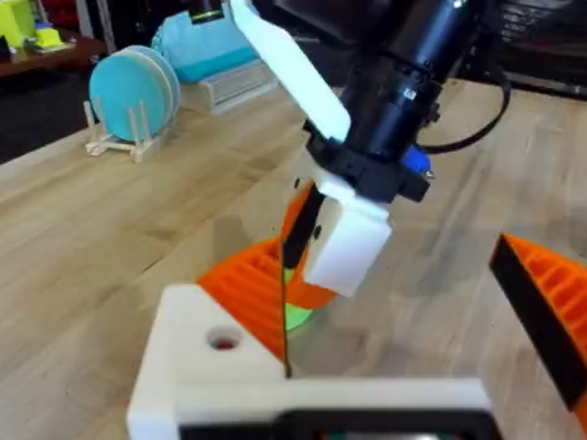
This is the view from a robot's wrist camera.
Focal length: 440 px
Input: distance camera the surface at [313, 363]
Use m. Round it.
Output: Roughly 0.34 meters from the viewpoint.
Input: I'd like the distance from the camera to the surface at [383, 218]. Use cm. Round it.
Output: The surface at [383, 218] sits about 27 centimeters away.
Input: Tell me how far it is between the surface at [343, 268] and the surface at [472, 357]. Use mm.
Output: ~155 millimeters
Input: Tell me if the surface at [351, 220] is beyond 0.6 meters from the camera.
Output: No
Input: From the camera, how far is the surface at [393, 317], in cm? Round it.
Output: I'd say 38 centimeters.
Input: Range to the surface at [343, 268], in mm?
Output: Somewhere near 272 millimeters.
